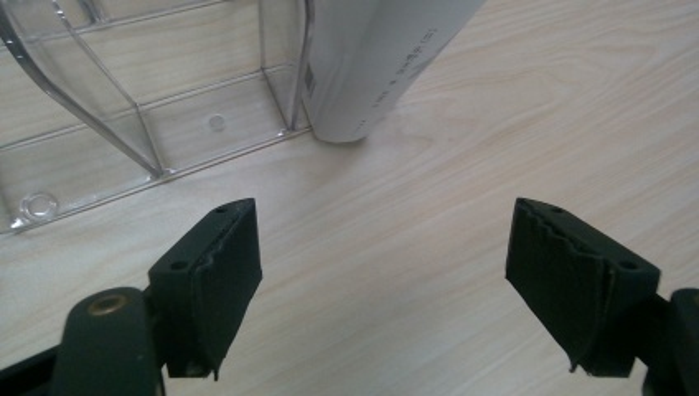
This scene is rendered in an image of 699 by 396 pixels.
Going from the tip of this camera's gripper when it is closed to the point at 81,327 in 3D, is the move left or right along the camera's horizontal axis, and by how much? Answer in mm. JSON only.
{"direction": "left", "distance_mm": 52}

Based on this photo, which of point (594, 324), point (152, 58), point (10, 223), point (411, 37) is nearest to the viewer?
point (594, 324)

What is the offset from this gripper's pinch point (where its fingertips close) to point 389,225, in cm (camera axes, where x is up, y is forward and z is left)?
(-1.0, 11.9, -1.6)

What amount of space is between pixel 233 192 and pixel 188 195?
0.025m

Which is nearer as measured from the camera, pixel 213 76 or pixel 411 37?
pixel 411 37

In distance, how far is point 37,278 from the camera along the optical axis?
0.596 feet

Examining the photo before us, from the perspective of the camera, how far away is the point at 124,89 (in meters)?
0.206

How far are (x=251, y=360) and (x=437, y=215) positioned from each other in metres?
0.146

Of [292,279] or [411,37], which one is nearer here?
[411,37]

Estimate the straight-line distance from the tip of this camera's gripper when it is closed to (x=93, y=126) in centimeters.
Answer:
10.8

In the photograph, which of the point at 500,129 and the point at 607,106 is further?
the point at 607,106

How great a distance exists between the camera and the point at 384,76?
0.496ft

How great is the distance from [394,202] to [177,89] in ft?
0.495

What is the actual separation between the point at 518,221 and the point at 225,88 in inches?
7.48

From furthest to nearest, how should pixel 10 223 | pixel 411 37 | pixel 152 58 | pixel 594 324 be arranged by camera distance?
1. pixel 152 58
2. pixel 10 223
3. pixel 411 37
4. pixel 594 324

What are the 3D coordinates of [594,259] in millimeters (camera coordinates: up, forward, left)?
(-12, 68, -47)

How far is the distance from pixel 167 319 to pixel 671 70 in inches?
16.94

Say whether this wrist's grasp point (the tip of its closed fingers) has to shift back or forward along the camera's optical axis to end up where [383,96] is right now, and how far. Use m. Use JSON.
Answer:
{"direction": "forward", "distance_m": 0.055}

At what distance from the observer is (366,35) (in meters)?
0.131

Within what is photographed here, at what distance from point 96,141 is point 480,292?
0.252 m

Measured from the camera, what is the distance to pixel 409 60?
141 mm

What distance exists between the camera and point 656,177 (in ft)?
0.965

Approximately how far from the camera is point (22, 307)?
17.8 cm

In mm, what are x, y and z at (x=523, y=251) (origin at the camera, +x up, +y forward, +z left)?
(-14, 92, -45)

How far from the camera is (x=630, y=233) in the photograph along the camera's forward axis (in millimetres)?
278

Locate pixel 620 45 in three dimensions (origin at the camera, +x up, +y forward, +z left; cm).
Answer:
(13.2, 30.7, -23.4)

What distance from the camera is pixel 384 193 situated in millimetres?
235
